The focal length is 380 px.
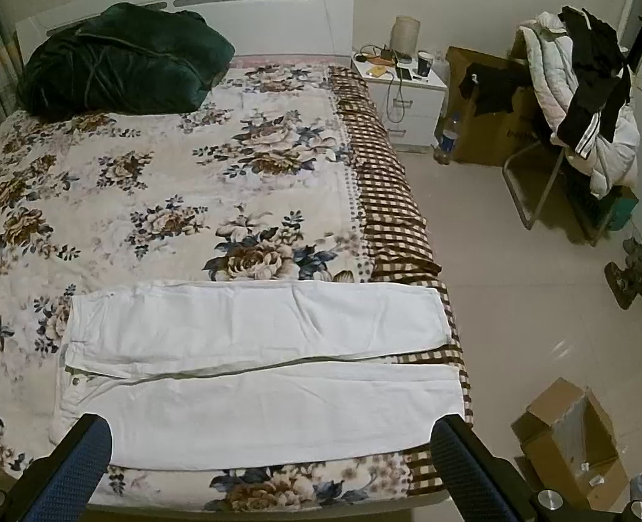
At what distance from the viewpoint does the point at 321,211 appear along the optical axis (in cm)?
100.5

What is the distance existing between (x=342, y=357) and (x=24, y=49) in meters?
2.37

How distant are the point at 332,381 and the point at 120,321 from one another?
47.6 centimetres

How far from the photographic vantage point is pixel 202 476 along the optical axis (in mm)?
617

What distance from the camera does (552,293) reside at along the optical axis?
5.493ft

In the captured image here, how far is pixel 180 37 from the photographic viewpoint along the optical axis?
1.38 metres

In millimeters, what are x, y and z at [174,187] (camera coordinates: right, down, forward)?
(-420, -225, 1040)

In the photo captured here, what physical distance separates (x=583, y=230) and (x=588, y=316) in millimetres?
690

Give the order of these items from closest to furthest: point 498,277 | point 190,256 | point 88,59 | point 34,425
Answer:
point 34,425 < point 190,256 < point 88,59 < point 498,277

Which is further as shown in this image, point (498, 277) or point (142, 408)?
point (498, 277)

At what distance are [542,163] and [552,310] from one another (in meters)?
1.10

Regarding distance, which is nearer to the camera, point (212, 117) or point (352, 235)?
point (352, 235)

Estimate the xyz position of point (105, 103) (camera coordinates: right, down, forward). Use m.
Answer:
(-0.850, -0.681, 1.287)

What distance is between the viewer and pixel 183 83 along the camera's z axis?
4.376 feet

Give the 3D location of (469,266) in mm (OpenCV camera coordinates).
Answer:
(705, 10, 1712)

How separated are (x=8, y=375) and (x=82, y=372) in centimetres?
21.7

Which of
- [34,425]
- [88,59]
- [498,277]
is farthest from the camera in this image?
[498,277]

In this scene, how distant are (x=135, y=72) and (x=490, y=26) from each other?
2.00 metres

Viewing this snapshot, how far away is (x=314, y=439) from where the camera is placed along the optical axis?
2.228 feet

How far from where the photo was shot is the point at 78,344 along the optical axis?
698mm

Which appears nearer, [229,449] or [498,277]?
[229,449]

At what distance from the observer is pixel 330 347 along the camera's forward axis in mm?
774

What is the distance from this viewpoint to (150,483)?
591 mm
